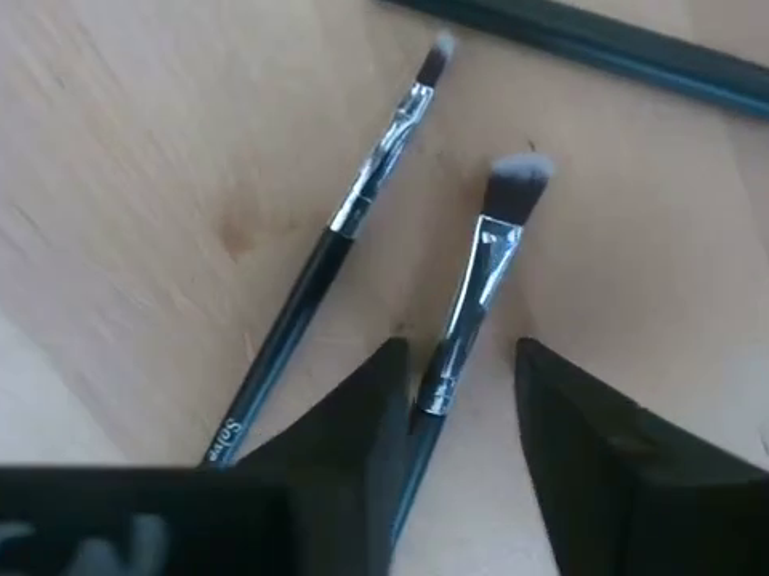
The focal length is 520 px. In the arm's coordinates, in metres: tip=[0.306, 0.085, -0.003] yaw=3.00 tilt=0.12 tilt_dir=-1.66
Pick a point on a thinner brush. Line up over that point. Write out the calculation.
Thinner brush: pixel (359, 192)
Spot straight below the gripper: (462, 376)
Error right in the picture: about -0.020 m
Error up in the picture: about 0.038 m
Picture right, in the arm's axes = (cos(yaw), sin(yaw)) = (cos(3.00), sin(3.00)) = (-0.990, 0.141)
Picture up, in the arm's axes = (-sin(yaw), cos(yaw)) = (-0.141, -0.990)
Move = error right * picture right + error up * picture up = -0.020 * (-0.990, 0.141) + 0.038 * (-0.141, -0.990) = (0.014, -0.040) m
Goal = tip + move = (0.306, 0.085) + (0.014, -0.040) = (0.320, 0.045) m
Distance to move = sqrt(0.014^2 + (-0.040)^2) = 0.042 m
Already lined up (within 0.02 m)? 0.042 >= 0.02, so no
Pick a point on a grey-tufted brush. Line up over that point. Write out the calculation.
Grey-tufted brush: pixel (483, 264)
Spot straight below the gripper: (462, 376)
Error right in the picture: about 0.004 m
Error up in the picture: about 0.025 m
Picture right, in the arm's axes = (cos(yaw), sin(yaw)) = (cos(3.00), sin(3.00)) = (-0.990, 0.141)
Picture up, in the arm's axes = (-sin(yaw), cos(yaw)) = (-0.141, -0.990)
Move = error right * picture right + error up * picture up = 0.004 * (-0.990, 0.141) + 0.025 * (-0.141, -0.990) = (-0.007, -0.024) m
Goal = tip + move = (0.306, 0.085) + (-0.007, -0.024) = (0.299, 0.061) m
Distance to move = sqrt((-0.007)^2 + (-0.024)^2) = 0.025 m
Already lined up (within 0.02 m)? 0.025 >= 0.02, so no
